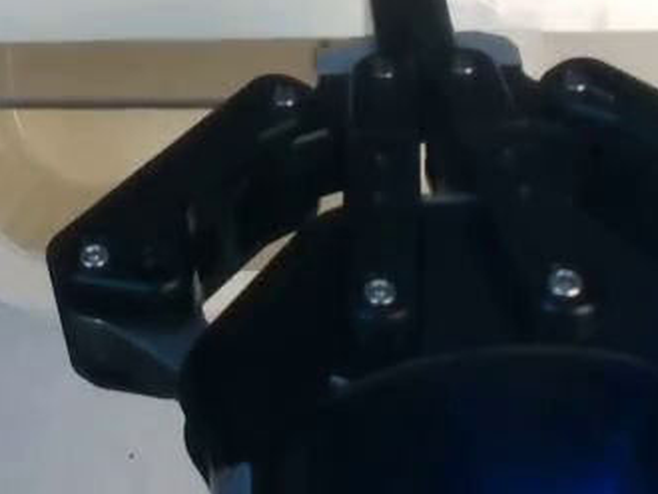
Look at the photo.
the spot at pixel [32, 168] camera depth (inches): 22.8
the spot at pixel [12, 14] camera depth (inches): 12.5
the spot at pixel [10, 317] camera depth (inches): 24.4
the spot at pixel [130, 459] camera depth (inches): 25.4
